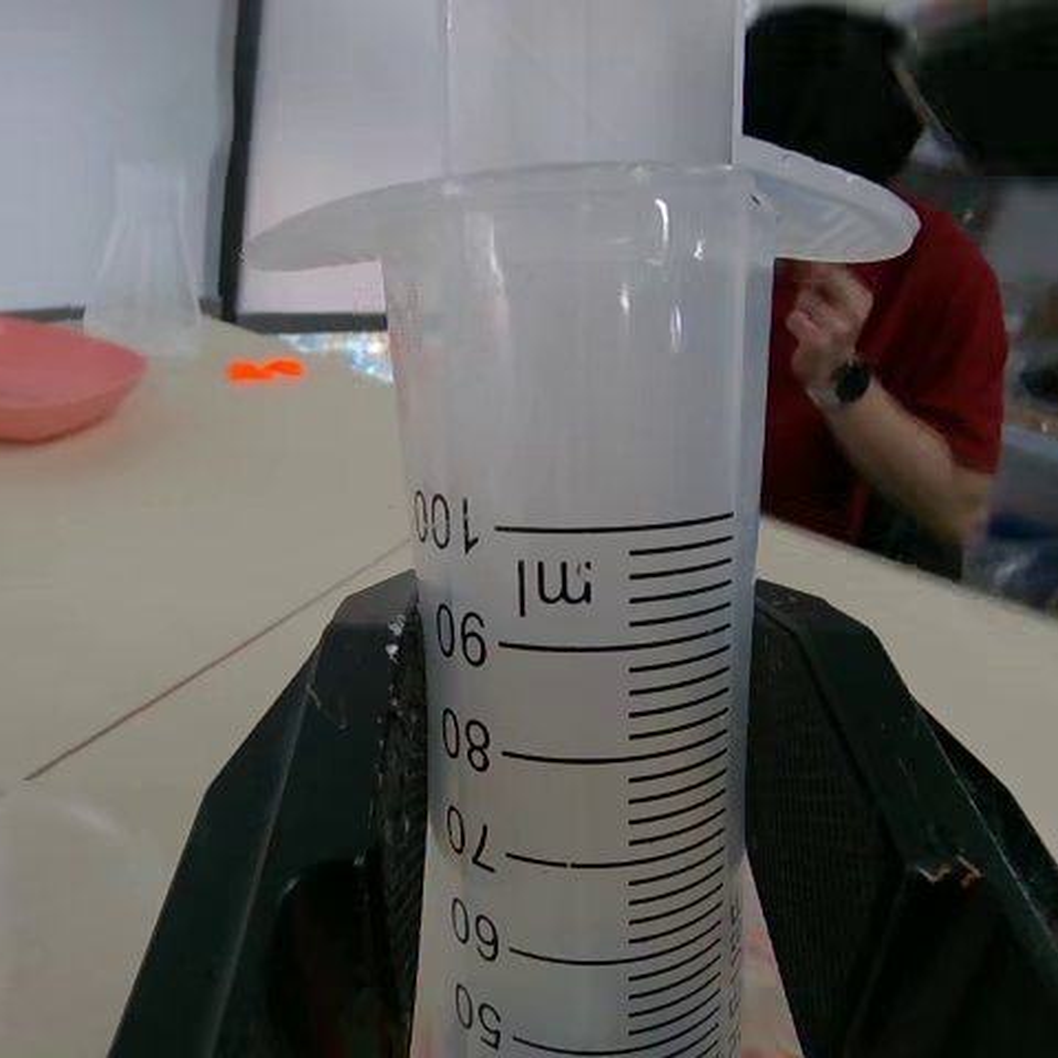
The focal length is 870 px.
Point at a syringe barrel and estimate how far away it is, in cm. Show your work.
Location: (580, 660)
Endpoints: (419, 611), (752, 611)
Size in the image = 752 − 419 = 333 px
Actual size ≈ 3.1 cm
Depth = focal length × actual size ÷ size in the image = 870 × 3.1 ÷ 333 = 8.1 cm
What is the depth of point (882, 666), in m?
0.074
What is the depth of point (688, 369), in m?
0.074
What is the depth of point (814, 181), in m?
0.079
